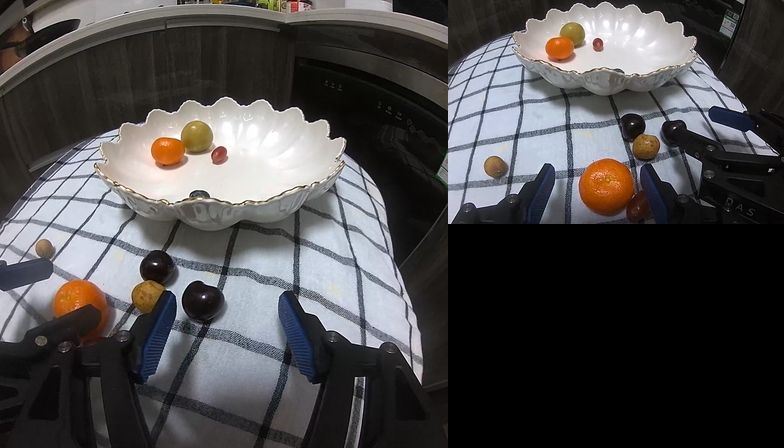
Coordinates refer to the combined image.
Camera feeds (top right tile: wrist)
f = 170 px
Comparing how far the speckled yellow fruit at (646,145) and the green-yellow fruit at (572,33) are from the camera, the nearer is the speckled yellow fruit.
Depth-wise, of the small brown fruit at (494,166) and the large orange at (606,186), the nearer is the large orange.
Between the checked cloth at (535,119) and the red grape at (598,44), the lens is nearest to the checked cloth.
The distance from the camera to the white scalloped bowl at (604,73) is 13.8 centimeters.
